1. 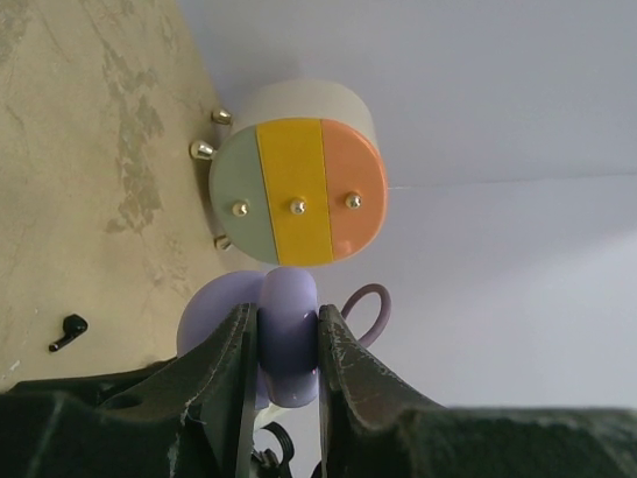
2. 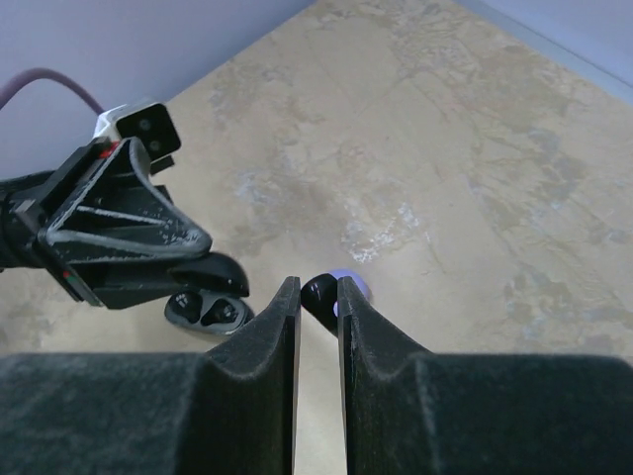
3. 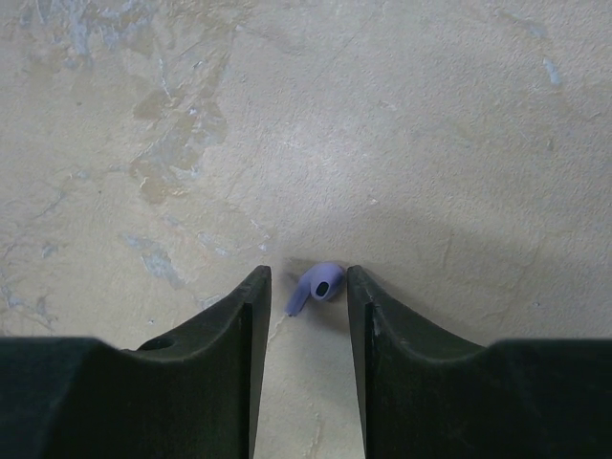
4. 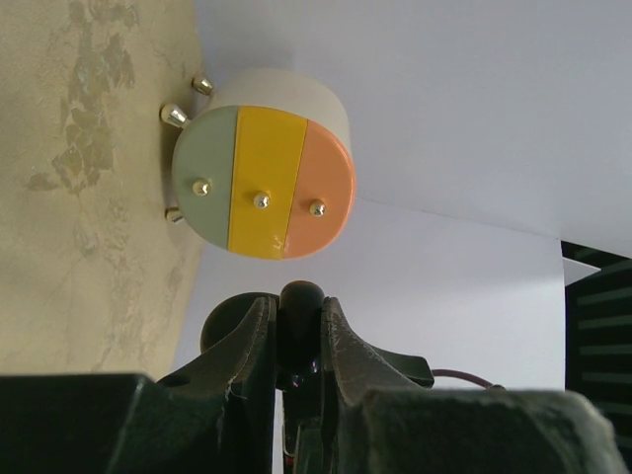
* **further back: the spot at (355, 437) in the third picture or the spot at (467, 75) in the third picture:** the spot at (355, 437) in the third picture
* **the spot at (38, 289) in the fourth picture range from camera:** 288 mm
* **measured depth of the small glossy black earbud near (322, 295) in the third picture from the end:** 141 mm
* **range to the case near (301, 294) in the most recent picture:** 145 mm
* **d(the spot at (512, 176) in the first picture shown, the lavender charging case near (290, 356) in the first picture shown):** 1017 mm
